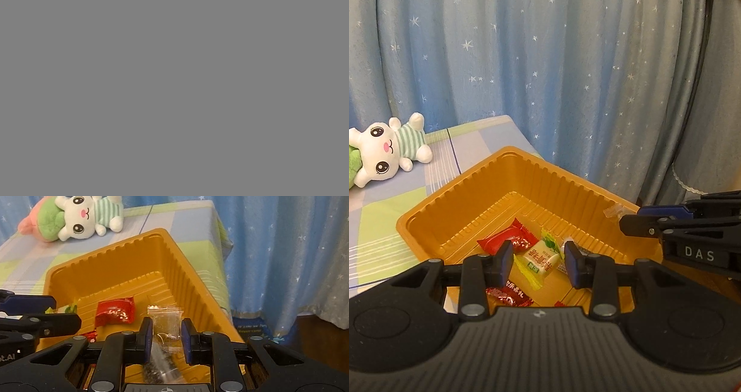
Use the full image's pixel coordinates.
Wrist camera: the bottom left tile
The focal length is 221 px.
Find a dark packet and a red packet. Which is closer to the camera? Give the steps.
Dark packet: pixel (161, 367), depth: about 22.0 cm
Red packet: pixel (116, 311), depth: about 29.1 cm
Compare the depths: 22.0 < 29.1
Answer: dark packet
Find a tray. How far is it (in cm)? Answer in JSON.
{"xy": [108, 267], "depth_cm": 36.1}
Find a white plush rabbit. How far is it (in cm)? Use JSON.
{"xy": [79, 217], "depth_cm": 51.4}
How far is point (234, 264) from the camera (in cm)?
87.5
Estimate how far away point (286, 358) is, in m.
0.07
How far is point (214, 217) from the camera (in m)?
0.55
